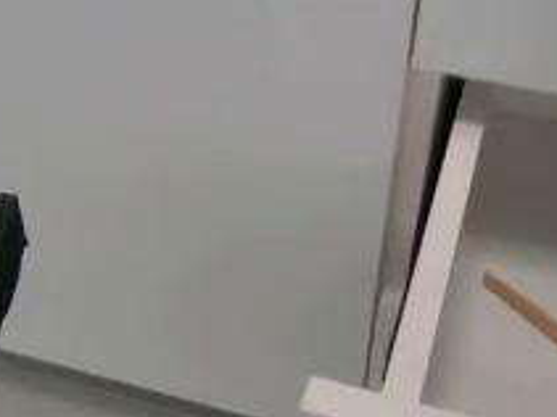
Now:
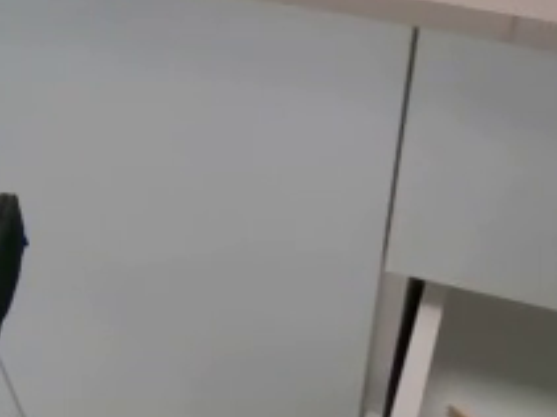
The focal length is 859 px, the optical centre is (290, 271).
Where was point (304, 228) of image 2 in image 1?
[311, 5]
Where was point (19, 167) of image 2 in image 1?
out of view
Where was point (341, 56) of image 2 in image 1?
out of view
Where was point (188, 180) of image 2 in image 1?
out of view
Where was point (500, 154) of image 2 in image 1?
out of view
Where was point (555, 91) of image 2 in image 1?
out of view
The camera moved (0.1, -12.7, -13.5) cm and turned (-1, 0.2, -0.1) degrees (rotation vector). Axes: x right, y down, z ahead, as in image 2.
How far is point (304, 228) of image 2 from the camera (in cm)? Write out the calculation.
Same point in image 1: (311, 5)
Lens distortion: small
Corrected for the turn = (311, 5) rotated by (1, -0.2, 0.1) degrees = (309, -11)
Disparity in y = -11 - 228 = -239 px
Pixels from centre = -11 - 271 = -282 px
Depth = (focal length * move down - pixels from centre * move ahead) / disparity = (859 * (-12.7) - (-282) * (-13.5)) / (-239) = (-10909.3 - 3807) / (-239) = -14716.3 / (-239) = 61.6 cm
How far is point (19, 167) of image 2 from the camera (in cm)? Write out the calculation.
Same point in image 1: out of view, so can't triangulate
Depth ~ 65.3 cm
